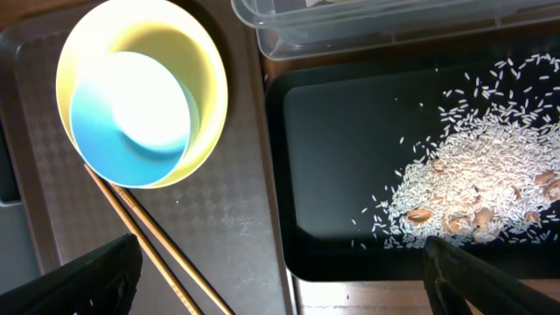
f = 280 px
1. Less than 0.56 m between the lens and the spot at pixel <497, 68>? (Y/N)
Y
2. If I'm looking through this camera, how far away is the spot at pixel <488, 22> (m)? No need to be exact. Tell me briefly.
Close to 0.23 m.
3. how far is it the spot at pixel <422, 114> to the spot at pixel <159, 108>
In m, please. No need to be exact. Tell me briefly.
That's roughly 0.26 m.
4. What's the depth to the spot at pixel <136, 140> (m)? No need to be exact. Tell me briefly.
Around 0.30 m.
